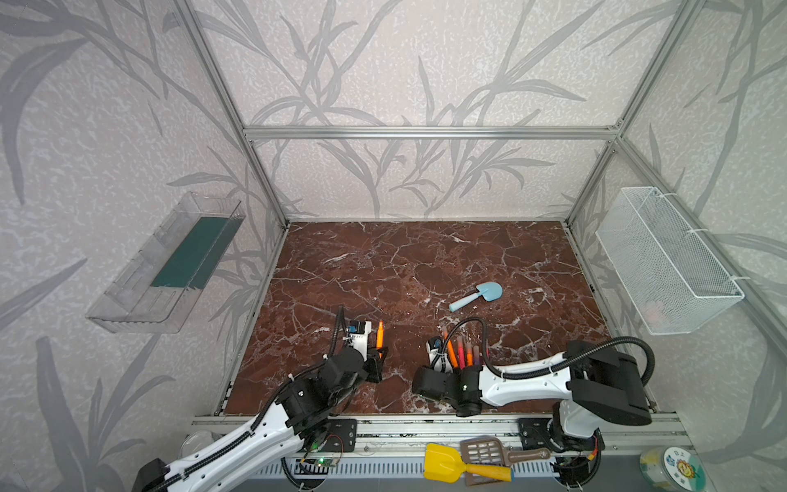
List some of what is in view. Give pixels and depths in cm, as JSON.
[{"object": "aluminium cage frame", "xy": [437, 425], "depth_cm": 78.1}]
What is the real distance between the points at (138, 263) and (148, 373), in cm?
24.1
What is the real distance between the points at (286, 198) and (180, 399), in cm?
72.4
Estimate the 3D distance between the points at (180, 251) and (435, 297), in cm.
71.1
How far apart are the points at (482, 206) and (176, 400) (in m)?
1.131
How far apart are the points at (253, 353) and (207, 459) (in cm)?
43.7
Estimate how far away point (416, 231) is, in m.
1.207
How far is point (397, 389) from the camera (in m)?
0.828
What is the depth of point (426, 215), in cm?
127.1
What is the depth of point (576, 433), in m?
0.615
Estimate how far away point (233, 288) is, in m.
0.957
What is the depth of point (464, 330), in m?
0.938
